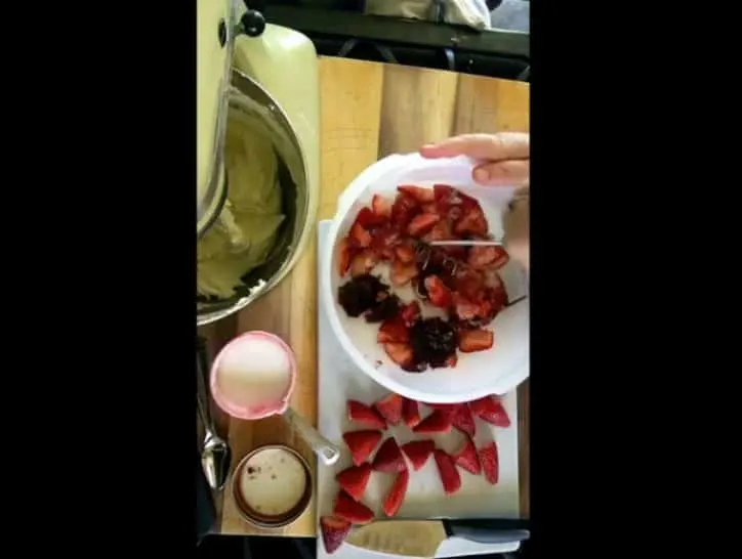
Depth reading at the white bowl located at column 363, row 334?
Roughly 147 cm

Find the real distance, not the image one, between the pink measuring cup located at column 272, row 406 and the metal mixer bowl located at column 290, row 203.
Roughly 19 cm

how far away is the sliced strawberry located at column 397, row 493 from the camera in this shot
Roughly 148 cm

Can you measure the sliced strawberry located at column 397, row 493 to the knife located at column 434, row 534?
Roughly 5 cm

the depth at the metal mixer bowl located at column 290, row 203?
Roughly 144 cm

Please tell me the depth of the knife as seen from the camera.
Roughly 148 cm

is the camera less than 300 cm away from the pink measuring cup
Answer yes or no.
Yes

